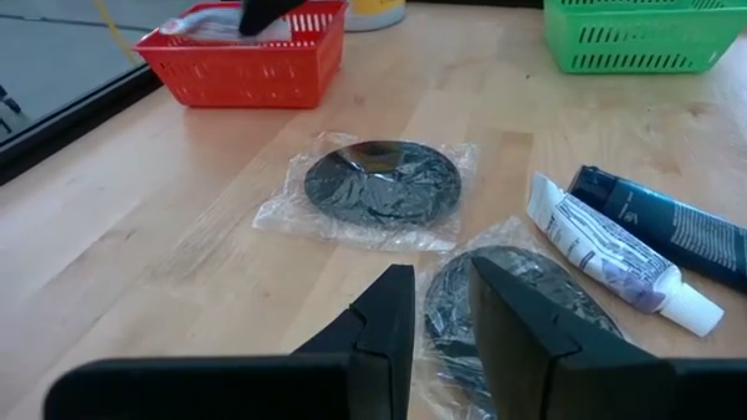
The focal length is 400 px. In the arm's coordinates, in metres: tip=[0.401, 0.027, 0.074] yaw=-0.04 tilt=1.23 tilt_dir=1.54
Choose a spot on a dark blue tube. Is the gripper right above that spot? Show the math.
Dark blue tube: at (711, 246)
Spot straight below the gripper: (431, 400)
Gap right in the image ≈ 0.138 m
Gap up in the image ≈ 0.062 m
Image right, in the arm's axes = (cos(yaw), sin(yaw)) = (cos(-0.04), sin(-0.04)) = (0.999, -0.040)
Image up, in the arm's axes = (-sin(yaw), cos(yaw)) = (0.040, 0.999)
Move = gap right × image right + gap up × image up = 0.138 × (0.999, -0.040) + 0.062 × (0.040, 0.999) = (0.140, 0.056) m
New position = tip + move = (0.401, 0.027) + (0.140, 0.056) = (0.541, 0.083) m
Distance to move = √(0.140² + 0.056²) = 0.151 m
Lined up (within 0.02 m)? 0.151 ≥ 0.02, so no
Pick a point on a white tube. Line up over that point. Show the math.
White tube: at (600, 247)
Spot straight below the gripper: (431, 400)
Gap right in the image ≈ 0.082 m
Gap up in the image ≈ 0.059 m
Image right, in the arm's axes = (cos(yaw), sin(yaw)) = (cos(-0.04), sin(-0.04)) = (0.999, -0.040)
Image up, in the arm's axes = (-sin(yaw), cos(yaw)) = (0.040, 0.999)
Move = gap right × image right + gap up × image up = 0.082 × (0.999, -0.040) + 0.059 × (0.040, 0.999) = (0.084, 0.056) m
New position = tip + move = (0.401, 0.027) + (0.084, 0.056) = (0.485, 0.083) m
Distance to move = √(0.084² + 0.056²) = 0.101 m
Lined up already (within 0.02 m)? 0.101 ≥ 0.02, so no
